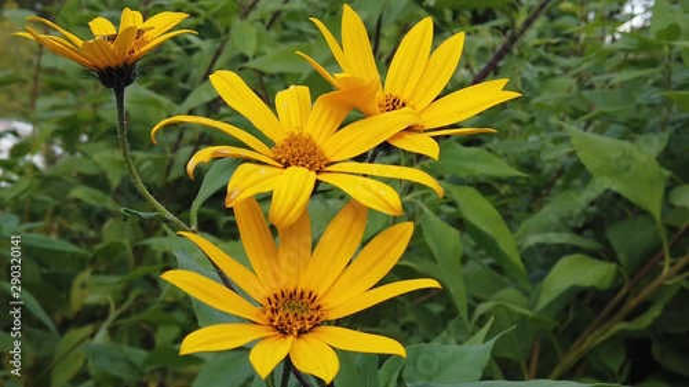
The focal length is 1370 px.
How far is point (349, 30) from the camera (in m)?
0.424
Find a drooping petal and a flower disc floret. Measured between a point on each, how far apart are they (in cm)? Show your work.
Drooping petal: pixel (218, 127), depth ≈ 37.3 cm
Flower disc floret: pixel (301, 152), depth ≈ 38.1 cm
Gap in the image plane ≈ 2.3 cm
Depth gap = 38.1 - 37.3 = 0.8 cm
Distance = √(gap in the image plane² + depth gap²) = √(2.3² + 0.8²) = 2.4 cm
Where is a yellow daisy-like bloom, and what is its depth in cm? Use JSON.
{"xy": [303, 150], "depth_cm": 38.1}
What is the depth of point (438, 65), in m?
0.431
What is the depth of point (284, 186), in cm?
36.0
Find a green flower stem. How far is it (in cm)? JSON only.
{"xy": [144, 187], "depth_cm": 40.3}
